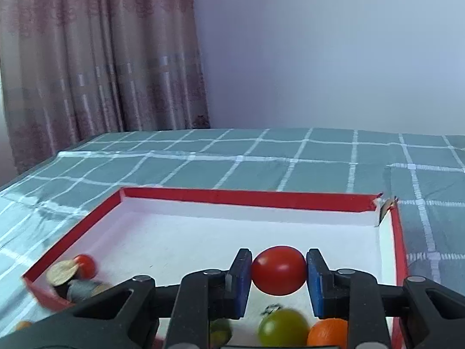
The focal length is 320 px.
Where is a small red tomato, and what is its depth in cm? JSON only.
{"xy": [278, 270], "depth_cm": 12.1}
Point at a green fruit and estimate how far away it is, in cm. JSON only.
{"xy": [285, 326], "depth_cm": 18.7}
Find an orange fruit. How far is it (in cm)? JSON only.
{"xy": [330, 330], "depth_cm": 17.0}
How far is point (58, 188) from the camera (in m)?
0.469
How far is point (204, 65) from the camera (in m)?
1.344
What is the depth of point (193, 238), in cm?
32.6
